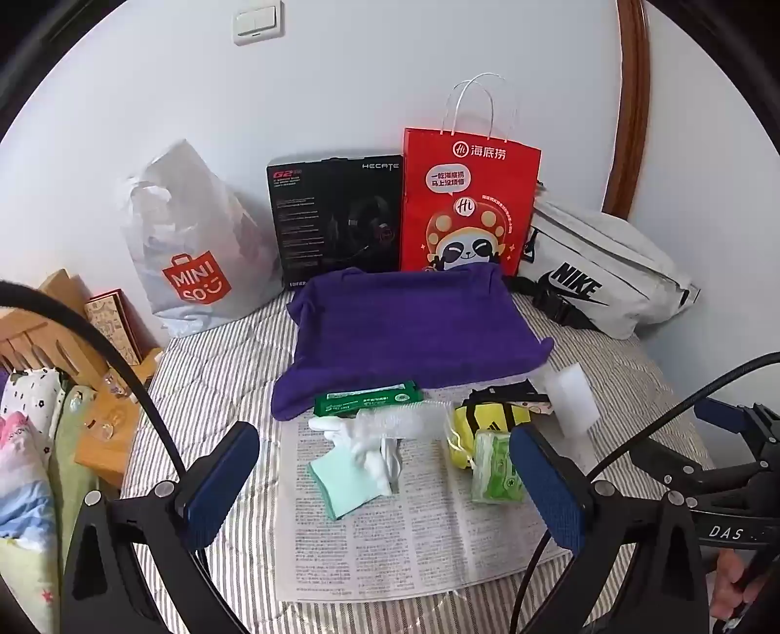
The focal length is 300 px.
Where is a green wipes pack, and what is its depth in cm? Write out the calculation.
Position in the image: (367, 398)
Opposite edges: (313, 409), (422, 393)
Size in pixels = √((422 − 313)² + (409 − 393)²) = 110 px
True size ≈ 13.2 cm
Distance = focal length × true size ÷ size in pixels = 300 × 13.2 ÷ 110 = 36.0 cm
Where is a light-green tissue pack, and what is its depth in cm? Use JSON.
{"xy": [495, 471], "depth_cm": 25.9}
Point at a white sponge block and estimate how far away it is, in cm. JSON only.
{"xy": [573, 398], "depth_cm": 30.6}
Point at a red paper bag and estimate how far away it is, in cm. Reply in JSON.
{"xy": [468, 200], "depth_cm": 44.2}
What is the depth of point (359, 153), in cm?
40.6
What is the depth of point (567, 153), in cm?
47.7
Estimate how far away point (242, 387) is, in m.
0.378
